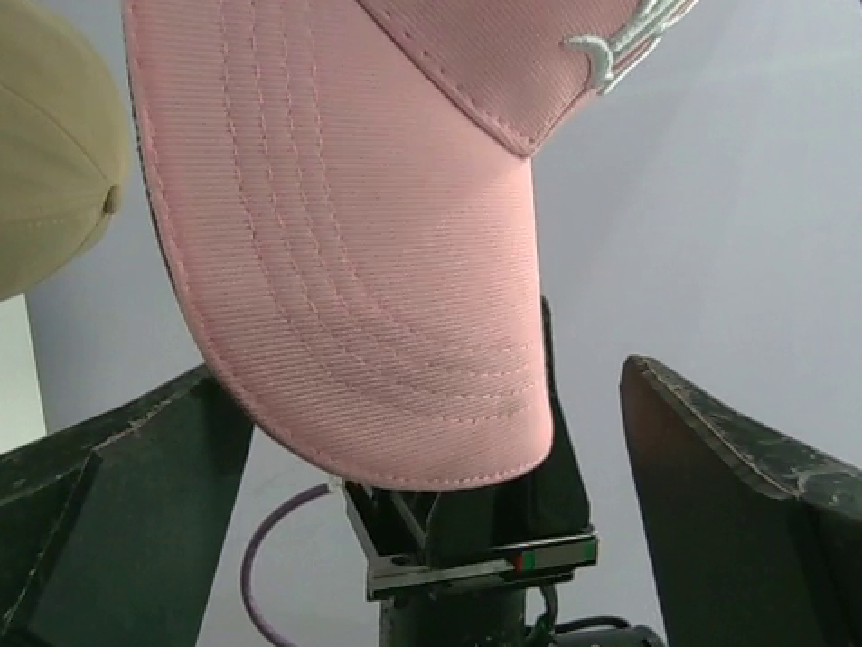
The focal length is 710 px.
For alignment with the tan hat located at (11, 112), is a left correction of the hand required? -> yes
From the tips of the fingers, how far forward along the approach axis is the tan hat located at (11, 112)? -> Around 186 millimetres to go.
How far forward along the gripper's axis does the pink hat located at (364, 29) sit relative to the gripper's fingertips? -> Close to 27 millimetres.
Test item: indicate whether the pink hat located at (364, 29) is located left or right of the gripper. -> Looks like left.
